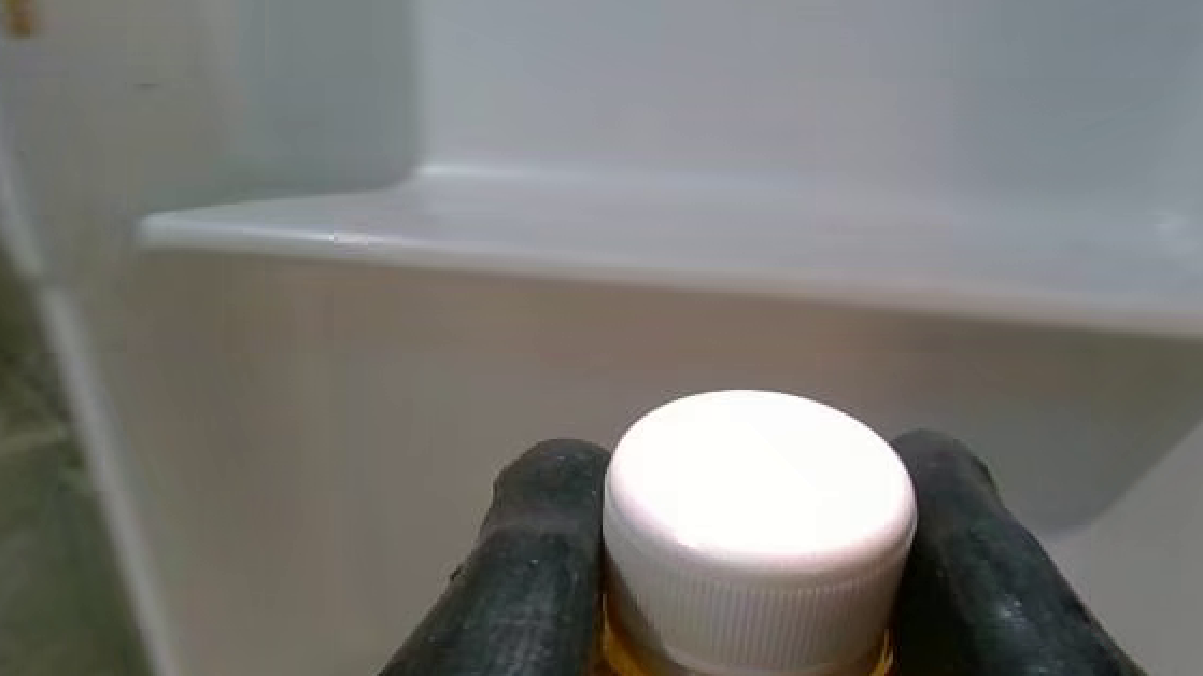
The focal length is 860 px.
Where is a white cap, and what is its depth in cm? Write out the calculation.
Location: (758, 532)
Edge pixels: (606, 503), (892, 591)
Size in pixels = √((892 − 606)² + (591 − 503)²) = 299 px
True size ≈ 2.6 cm
Depth = focal length × true size ÷ size in pixels = 860 × 2.6 ÷ 299 = 7.5 cm
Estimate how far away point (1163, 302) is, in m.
0.201
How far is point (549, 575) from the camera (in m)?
0.067
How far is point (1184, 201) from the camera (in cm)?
23.0
